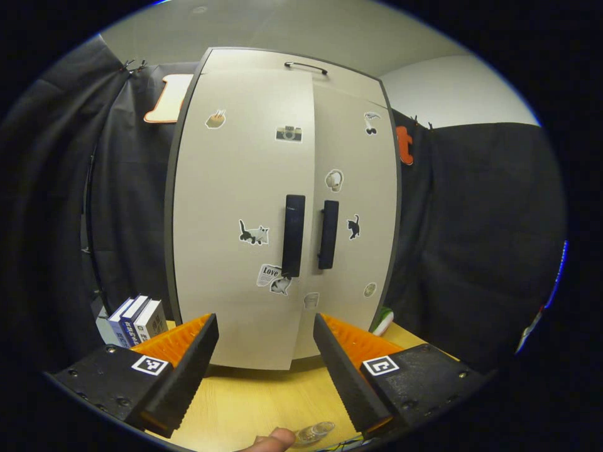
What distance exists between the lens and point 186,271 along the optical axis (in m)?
0.301

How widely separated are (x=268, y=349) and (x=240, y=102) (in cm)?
54.2

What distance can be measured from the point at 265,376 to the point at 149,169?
0.873 metres

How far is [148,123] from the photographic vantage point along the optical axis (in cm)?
47.9

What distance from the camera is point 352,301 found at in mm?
423

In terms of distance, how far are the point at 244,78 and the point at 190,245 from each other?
15.19 inches

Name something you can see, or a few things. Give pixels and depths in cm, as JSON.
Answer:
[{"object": "pale cabinet", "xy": [244, 188], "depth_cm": 30.9}, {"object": "dark handle", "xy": [294, 236], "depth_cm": 29.8}]

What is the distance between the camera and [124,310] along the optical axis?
0.326 metres

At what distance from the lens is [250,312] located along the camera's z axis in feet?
1.043

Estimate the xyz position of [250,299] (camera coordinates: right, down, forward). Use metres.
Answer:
(-0.083, 0.145, 0.317)

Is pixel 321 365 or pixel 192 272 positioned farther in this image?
pixel 321 365

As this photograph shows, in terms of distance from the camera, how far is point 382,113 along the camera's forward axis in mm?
412

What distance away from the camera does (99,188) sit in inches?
16.40

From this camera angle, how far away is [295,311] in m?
0.329

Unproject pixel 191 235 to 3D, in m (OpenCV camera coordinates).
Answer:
(-0.183, 0.018, 0.301)

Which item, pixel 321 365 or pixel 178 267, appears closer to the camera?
pixel 178 267

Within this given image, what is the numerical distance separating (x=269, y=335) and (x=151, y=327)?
13.09 inches

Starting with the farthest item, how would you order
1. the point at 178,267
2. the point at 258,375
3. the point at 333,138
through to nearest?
the point at 258,375 → the point at 333,138 → the point at 178,267
